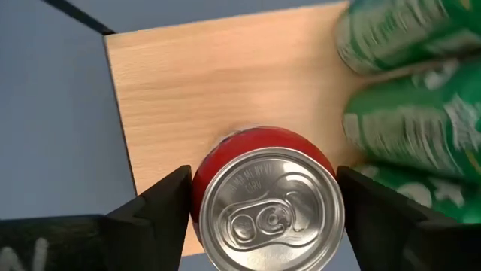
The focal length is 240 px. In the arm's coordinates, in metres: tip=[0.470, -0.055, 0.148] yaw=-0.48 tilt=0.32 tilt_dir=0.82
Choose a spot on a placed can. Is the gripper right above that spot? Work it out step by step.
Placed can: at (267, 205)
Going straight down, the gripper lands at: (267, 178)
Error right in the picture: about -0.004 m
Error up in the picture: about -0.005 m
Picture right, in the arm's axes = (cos(yaw), sin(yaw)) = (cos(-0.48), sin(-0.48)) = (0.887, -0.462)
Picture up, in the arm's axes = (-sin(yaw), cos(yaw)) = (0.462, 0.887)
Move = error right * picture right + error up * picture up = -0.004 * (0.887, -0.462) + (-0.005) * (0.462, 0.887) = (-0.006, -0.003) m
Goal = tip + move = (0.470, -0.055) + (-0.006, -0.003) = (0.464, -0.058) m
Distance to move = sqrt((-0.006)^2 + (-0.003)^2) = 0.007 m
Lined up (within 0.02 m)? 0.007 < 0.02, so yes
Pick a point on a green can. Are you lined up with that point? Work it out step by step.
Green can: at (396, 33)
Going straight down, the gripper lands at: (267, 178)
Error right in the picture: about 0.077 m
Error up in the picture: about 0.075 m
Picture right, in the arm's axes = (cos(yaw), sin(yaw)) = (cos(-0.48), sin(-0.48)) = (0.887, -0.462)
Picture up, in the arm's axes = (-sin(yaw), cos(yaw)) = (0.462, 0.887)
Move = error right * picture right + error up * picture up = 0.077 * (0.887, -0.462) + 0.075 * (0.462, 0.887) = (0.103, 0.031) m
Goal = tip + move = (0.470, -0.055) + (0.103, 0.031) = (0.573, -0.024) m
Distance to move = sqrt(0.103^2 + 0.031^2) = 0.108 m
Lined up (within 0.02 m)? 0.108 >= 0.02, so no
